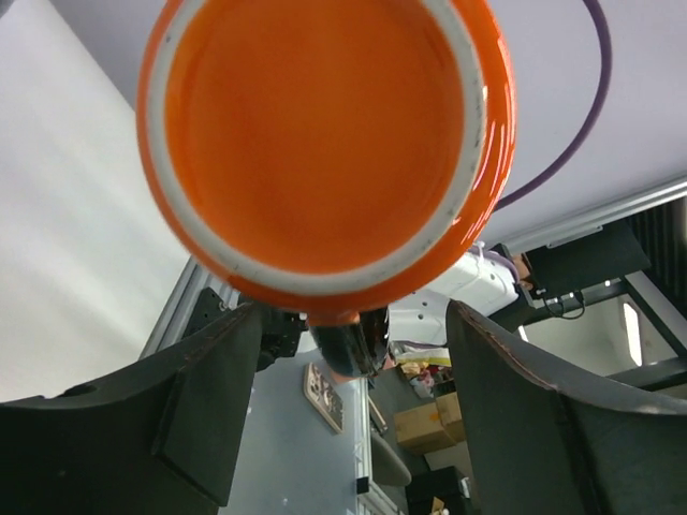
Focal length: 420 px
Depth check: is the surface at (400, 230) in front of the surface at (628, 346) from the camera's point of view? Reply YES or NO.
YES
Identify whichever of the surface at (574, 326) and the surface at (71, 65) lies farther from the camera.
The surface at (574, 326), by depth.
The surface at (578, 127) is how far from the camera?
I'd say 666 mm.
